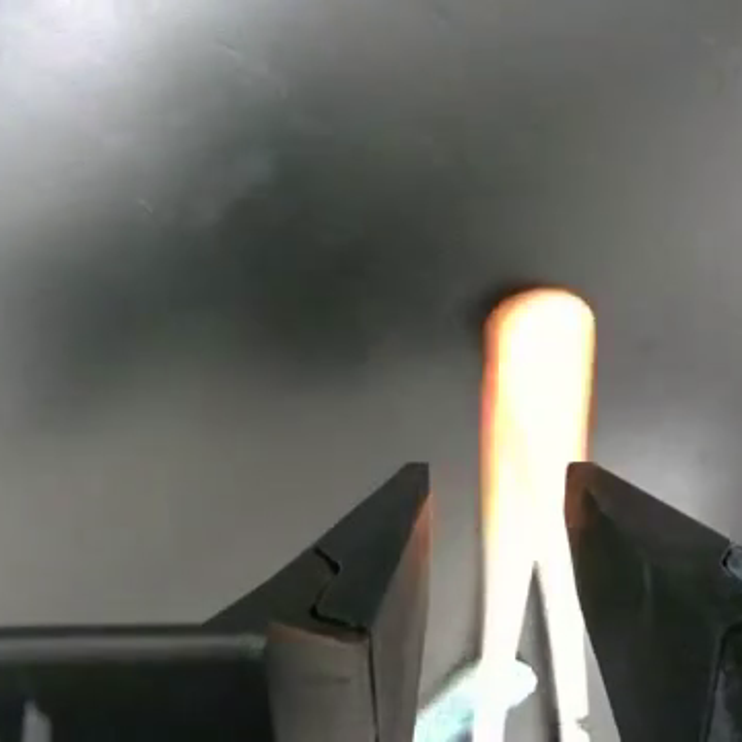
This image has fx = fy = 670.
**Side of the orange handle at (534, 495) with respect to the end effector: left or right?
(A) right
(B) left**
A

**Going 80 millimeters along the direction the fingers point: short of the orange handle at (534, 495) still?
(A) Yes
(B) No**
B

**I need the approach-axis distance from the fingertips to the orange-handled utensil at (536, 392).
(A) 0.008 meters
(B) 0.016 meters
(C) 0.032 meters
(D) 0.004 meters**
C

